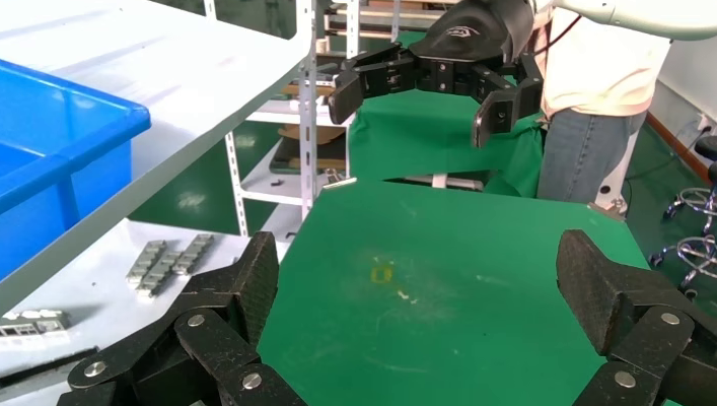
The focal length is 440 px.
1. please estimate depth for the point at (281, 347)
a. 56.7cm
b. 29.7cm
a. 56.7cm
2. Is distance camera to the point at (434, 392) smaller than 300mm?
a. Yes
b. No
b. No
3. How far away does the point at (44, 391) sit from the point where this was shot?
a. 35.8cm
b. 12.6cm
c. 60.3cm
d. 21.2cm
c. 60.3cm
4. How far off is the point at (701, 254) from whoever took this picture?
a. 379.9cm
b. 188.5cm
b. 188.5cm
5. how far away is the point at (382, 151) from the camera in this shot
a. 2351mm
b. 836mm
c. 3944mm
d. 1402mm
d. 1402mm
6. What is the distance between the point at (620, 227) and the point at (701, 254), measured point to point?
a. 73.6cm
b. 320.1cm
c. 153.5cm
c. 153.5cm
